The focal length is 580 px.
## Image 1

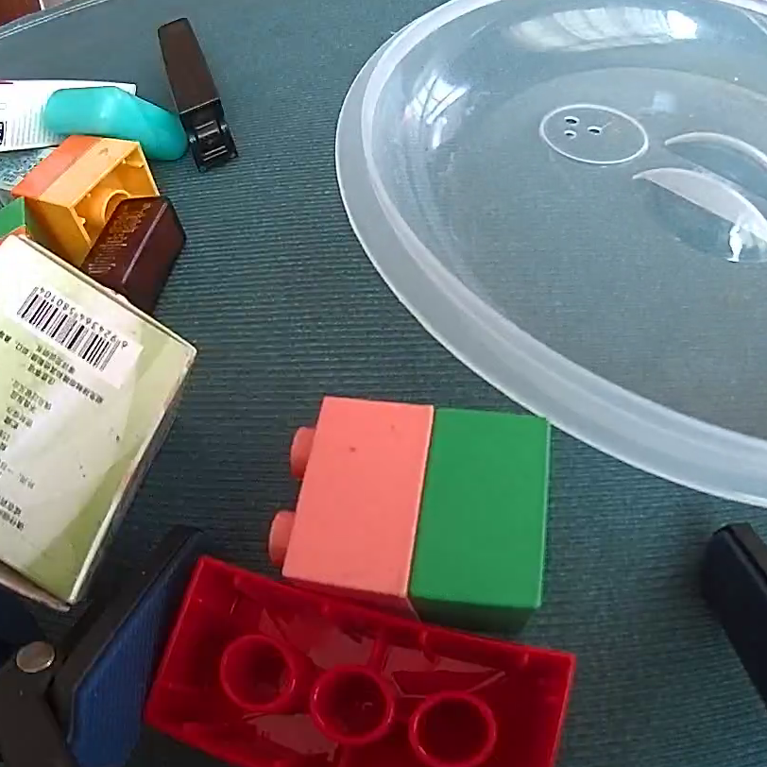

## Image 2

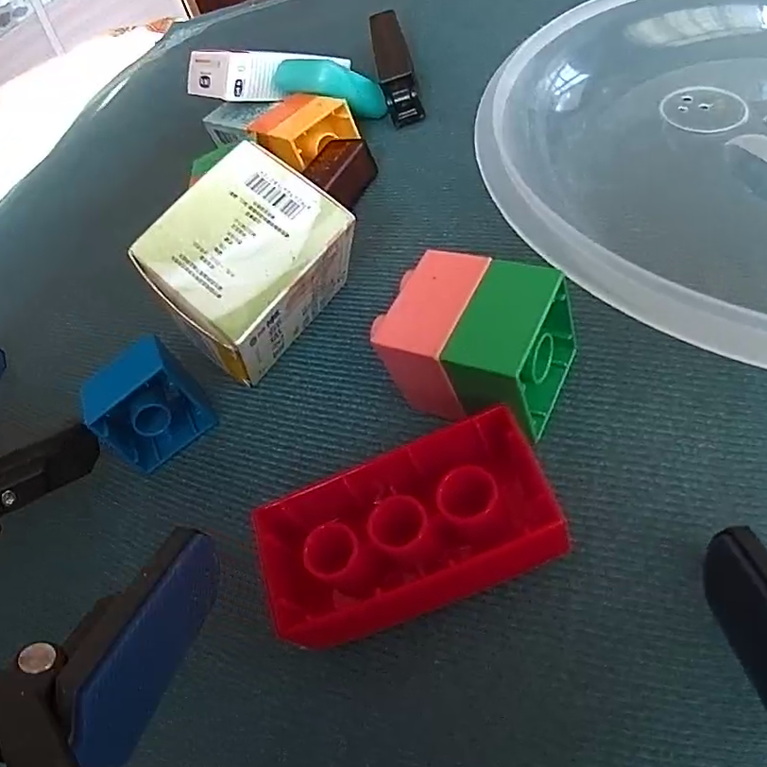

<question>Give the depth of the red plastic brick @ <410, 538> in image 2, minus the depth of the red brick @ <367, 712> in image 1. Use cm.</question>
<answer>4.3</answer>
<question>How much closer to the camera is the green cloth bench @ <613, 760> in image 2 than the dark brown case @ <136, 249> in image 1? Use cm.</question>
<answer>4.4</answer>
